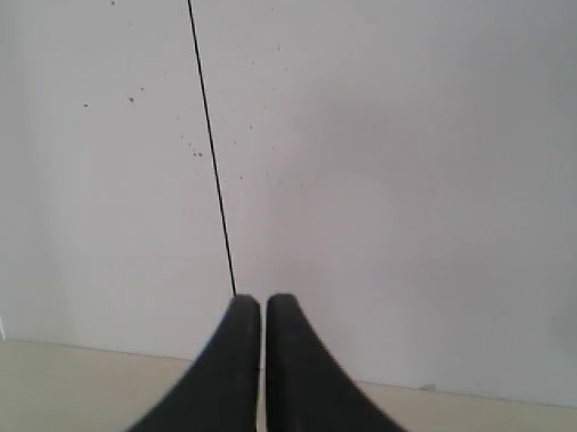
[INFO] distance from camera to the spot at pixel x=126, y=173 (inches): 32.2
[INFO] camera proximity the spot at pixel x=202, y=14 vs the spot at pixel x=181, y=269: spot at pixel x=202, y=14
[INFO] nearer item, the spot at pixel x=95, y=38 vs the spot at pixel x=307, y=26: spot at pixel x=307, y=26
[INFO] proximity winner the spot at pixel x=438, y=131 vs the spot at pixel x=111, y=203: spot at pixel x=438, y=131
[INFO] Distance (the spot at pixel x=126, y=173, the spot at pixel x=111, y=203) (inches): 2.4
